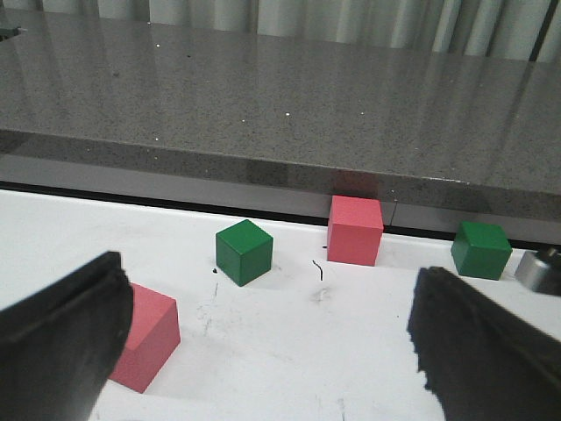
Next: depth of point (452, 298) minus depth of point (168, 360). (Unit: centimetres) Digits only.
-31.8
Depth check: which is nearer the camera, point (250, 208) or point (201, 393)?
point (201, 393)
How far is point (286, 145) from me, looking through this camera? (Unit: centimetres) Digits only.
59.0
